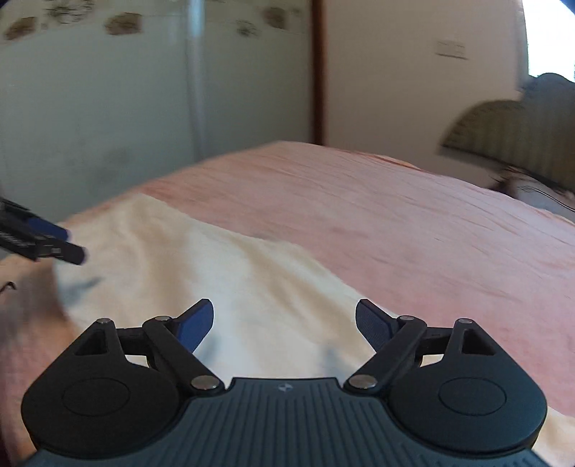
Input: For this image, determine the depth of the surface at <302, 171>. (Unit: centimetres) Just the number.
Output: 56.7
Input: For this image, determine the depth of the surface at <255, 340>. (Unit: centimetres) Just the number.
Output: 21.0
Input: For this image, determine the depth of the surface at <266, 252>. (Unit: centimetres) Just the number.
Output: 29.6
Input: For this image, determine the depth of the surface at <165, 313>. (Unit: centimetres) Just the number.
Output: 22.6
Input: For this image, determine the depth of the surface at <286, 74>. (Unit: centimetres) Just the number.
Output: 129.2
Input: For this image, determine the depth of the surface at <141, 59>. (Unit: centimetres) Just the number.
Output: 68.0
